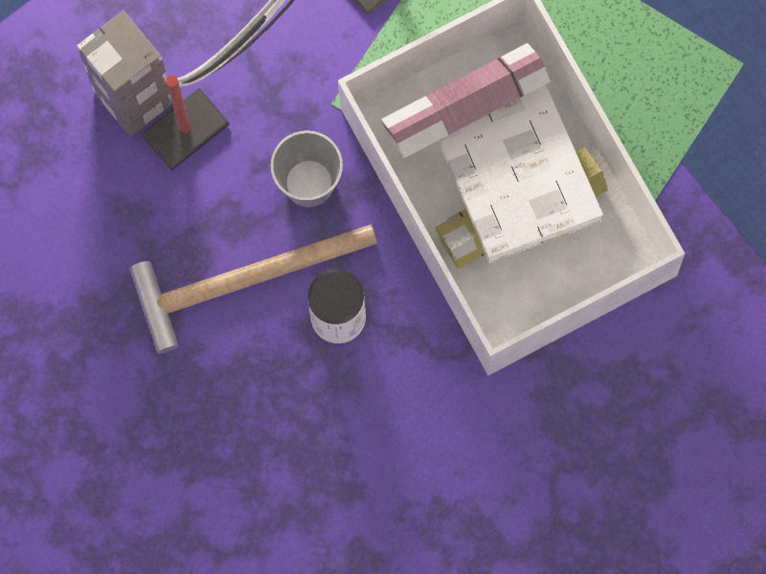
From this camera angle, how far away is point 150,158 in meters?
3.803

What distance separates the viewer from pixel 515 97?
3.698 metres

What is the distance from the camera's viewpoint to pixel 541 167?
3.698m

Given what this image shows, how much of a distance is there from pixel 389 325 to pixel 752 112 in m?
1.068

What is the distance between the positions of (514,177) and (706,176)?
3.154ft

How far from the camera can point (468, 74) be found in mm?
3718

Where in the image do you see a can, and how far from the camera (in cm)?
[337,306], 363.4 cm

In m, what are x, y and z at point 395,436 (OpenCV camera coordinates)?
(0.015, 0.180, 3.724)

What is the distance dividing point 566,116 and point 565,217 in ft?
0.593

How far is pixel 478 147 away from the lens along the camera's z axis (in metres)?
3.711

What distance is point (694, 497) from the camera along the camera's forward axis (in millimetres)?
3703

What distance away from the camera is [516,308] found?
12.308 feet

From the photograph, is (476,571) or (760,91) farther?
(760,91)

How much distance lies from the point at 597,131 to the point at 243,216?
0.442 metres

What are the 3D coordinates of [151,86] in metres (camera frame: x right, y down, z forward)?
(-0.275, -0.239, 3.696)

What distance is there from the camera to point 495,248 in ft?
12.026

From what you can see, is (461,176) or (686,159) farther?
(686,159)
